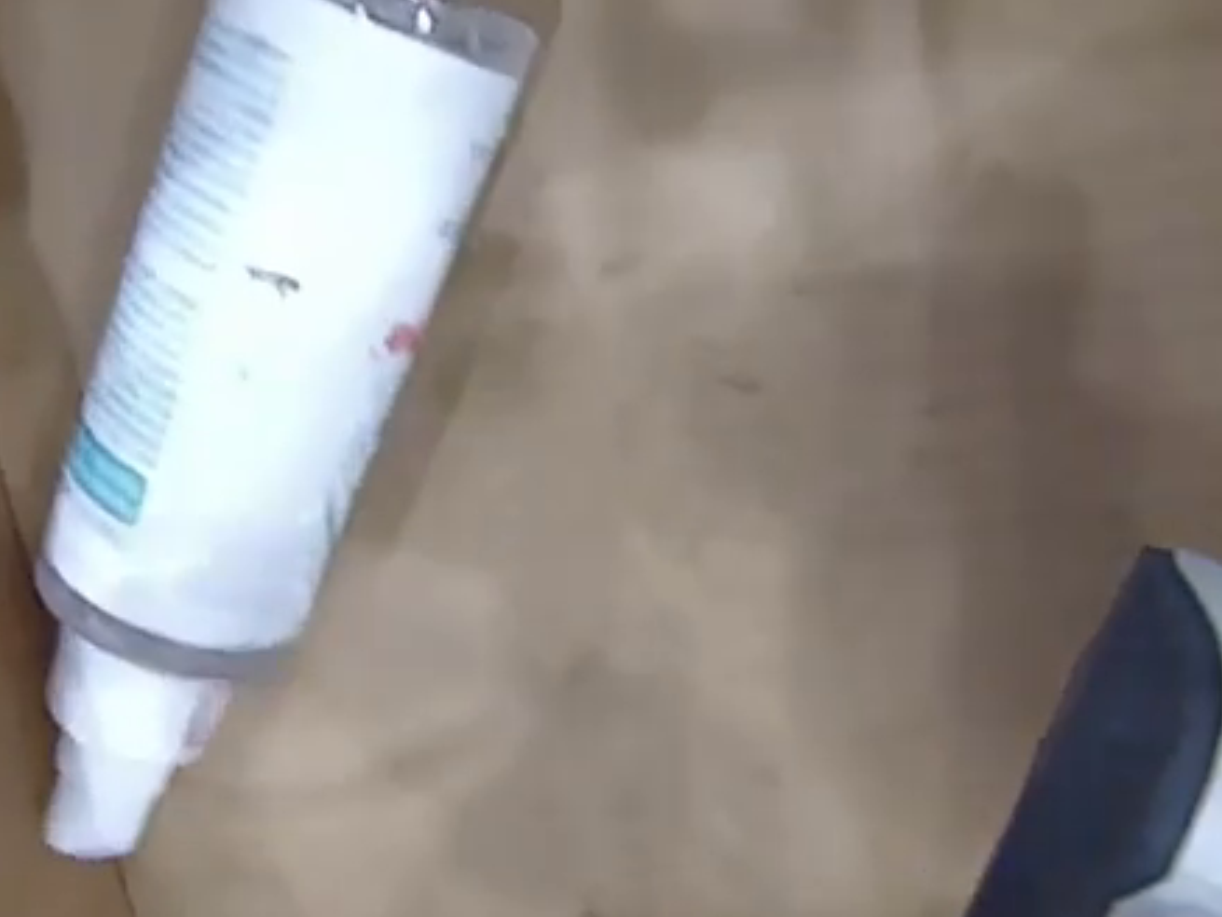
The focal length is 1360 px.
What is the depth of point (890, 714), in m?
0.220
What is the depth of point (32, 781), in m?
0.223
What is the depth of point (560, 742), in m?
0.228
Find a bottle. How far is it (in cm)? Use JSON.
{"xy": [342, 110], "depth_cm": 16.2}
